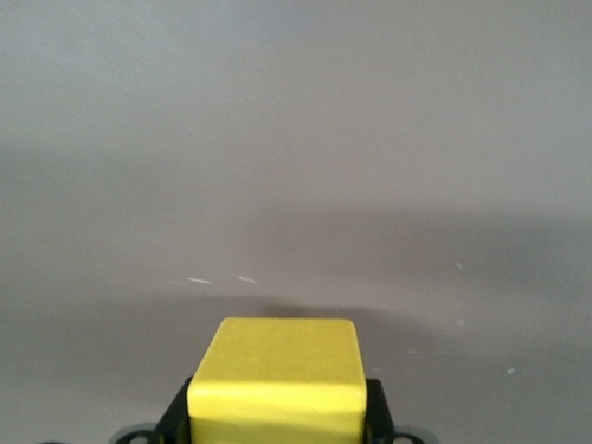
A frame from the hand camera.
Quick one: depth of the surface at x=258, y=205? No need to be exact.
Around 8 in.
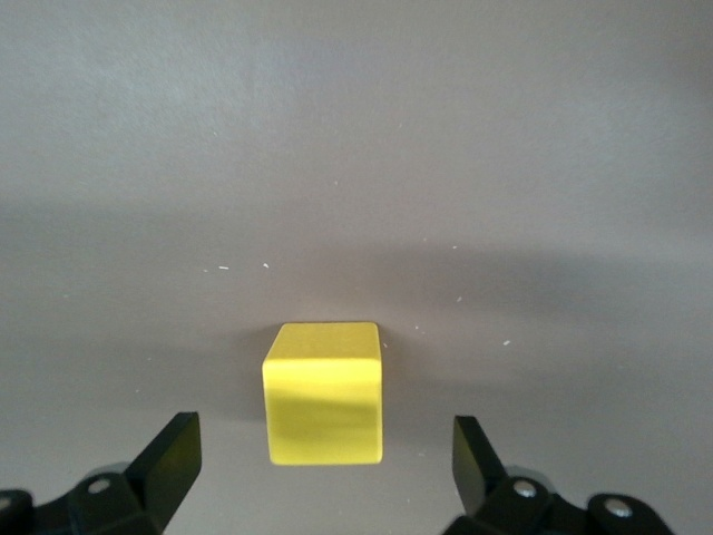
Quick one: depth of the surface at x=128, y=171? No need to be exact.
Around 8 in.
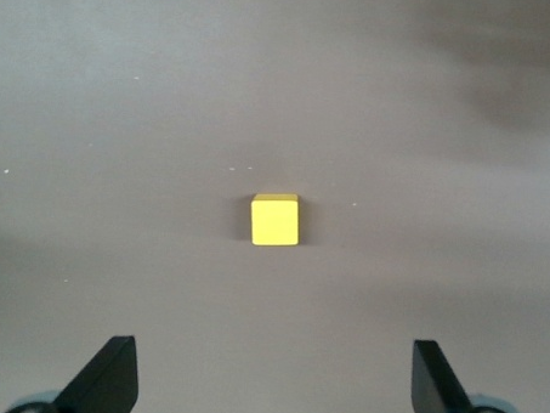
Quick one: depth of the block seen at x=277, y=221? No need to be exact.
Around 20 in.
